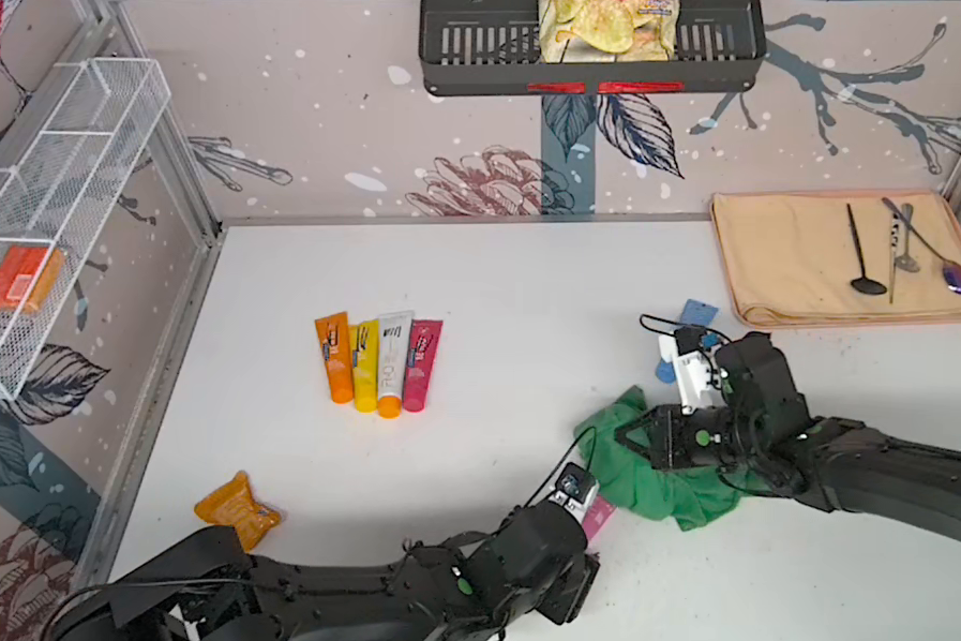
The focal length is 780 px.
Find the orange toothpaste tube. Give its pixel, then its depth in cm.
(334, 331), 108.7 cm
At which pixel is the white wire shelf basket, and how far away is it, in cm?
(89, 122), 91.2 cm
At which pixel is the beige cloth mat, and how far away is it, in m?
(795, 257), 1.178 m
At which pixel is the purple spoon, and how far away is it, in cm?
(958, 280), 113.9 cm
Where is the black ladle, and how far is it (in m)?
(862, 284), 1.151 m
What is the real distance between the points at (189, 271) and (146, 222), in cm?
13.9
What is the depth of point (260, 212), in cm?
126.9
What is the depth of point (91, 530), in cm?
96.8
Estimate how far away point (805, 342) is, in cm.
108.1
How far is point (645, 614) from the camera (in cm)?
85.2
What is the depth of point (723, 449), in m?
0.777
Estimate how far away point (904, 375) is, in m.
1.068
